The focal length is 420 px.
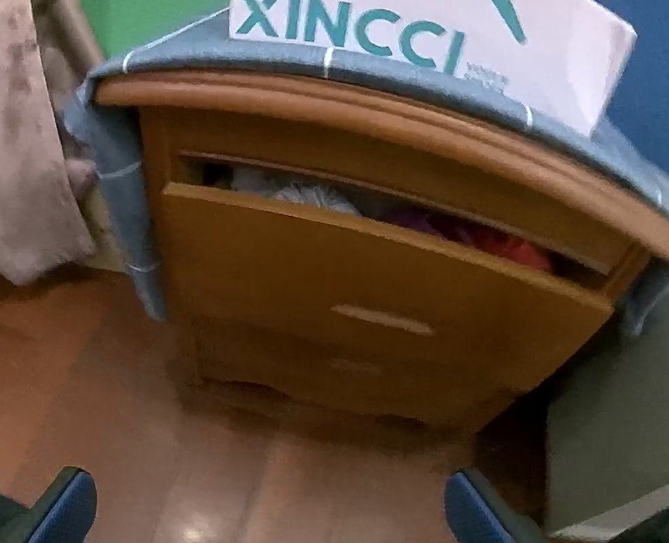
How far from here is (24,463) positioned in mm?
465

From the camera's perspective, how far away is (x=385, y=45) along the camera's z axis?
0.324 metres

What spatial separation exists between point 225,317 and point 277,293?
88mm

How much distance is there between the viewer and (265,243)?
1.327 feet

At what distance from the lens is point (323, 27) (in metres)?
0.319

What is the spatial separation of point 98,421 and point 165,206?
392mm

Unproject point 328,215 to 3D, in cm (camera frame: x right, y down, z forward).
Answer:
(-0.5, -5.2, 38.2)

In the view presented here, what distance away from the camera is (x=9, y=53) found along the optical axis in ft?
1.552

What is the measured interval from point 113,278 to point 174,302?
1.141 ft

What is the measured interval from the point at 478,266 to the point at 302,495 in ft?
1.327

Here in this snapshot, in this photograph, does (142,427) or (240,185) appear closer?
(240,185)

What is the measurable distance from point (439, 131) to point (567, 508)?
0.471 meters

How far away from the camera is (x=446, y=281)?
0.402 m

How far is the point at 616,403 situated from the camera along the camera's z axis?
0.396 metres

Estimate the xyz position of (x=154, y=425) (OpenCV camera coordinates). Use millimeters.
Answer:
(-276, 233, 565)

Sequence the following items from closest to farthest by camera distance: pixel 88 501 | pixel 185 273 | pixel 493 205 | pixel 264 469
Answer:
pixel 88 501 → pixel 493 205 → pixel 185 273 → pixel 264 469

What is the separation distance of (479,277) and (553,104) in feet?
0.613

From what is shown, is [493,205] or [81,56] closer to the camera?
[493,205]

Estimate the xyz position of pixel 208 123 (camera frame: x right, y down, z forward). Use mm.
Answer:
(-107, -137, 349)

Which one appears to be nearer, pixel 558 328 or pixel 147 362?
pixel 558 328

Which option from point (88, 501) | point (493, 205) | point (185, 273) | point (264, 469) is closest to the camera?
point (88, 501)

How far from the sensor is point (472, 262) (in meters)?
0.381

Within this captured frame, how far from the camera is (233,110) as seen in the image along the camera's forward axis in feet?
0.998
